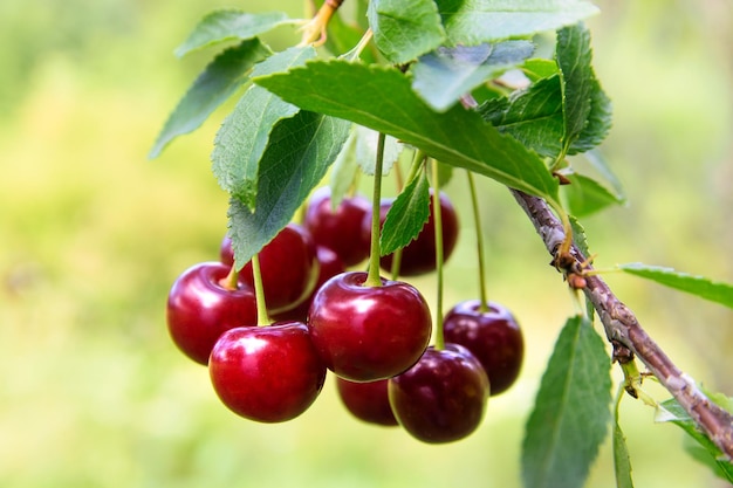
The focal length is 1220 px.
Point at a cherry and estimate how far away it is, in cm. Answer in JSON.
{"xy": [369, 327], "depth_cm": 21.0}
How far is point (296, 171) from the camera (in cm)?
21.4
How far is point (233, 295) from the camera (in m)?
0.237
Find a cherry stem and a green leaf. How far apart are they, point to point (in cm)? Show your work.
Cherry stem: pixel (439, 256), depth ≈ 25.9 cm
Green leaf: pixel (413, 119), depth ≈ 19.2 cm
Offset in the image plane ≈ 2.4 cm
Depth offset = 25.9 - 19.2 = 6.7 cm
Total distance = √(offset in the image plane² + depth offset²) = √(2.4² + 6.7²) = 7.1 cm
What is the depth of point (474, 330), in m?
0.261
